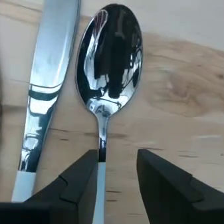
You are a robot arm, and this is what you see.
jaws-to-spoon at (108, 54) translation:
0 in to the left, then 2 in up, then 1 in forward
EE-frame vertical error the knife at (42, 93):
1 in up
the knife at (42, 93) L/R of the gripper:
Left
